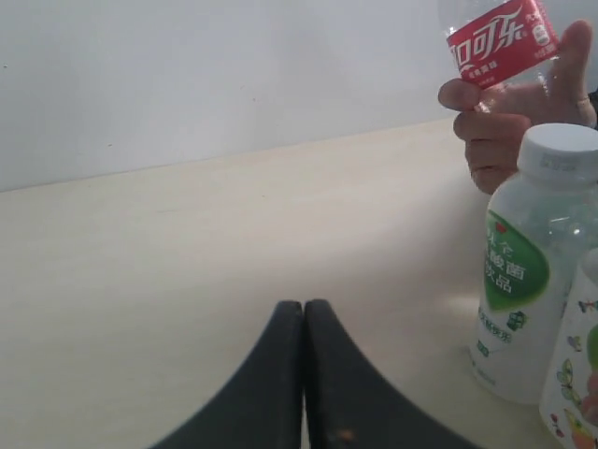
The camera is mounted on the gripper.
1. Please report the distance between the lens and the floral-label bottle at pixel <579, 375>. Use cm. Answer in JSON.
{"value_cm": 23.5}
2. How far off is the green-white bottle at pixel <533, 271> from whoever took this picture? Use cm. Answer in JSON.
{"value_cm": 24.7}
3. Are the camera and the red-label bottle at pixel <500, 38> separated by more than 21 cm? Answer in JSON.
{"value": true}
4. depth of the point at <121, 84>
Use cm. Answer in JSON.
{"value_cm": 61.2}
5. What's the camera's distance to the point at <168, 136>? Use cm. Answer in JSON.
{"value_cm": 66.4}
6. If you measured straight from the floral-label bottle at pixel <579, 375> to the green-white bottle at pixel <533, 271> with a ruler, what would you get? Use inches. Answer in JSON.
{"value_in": 2.2}
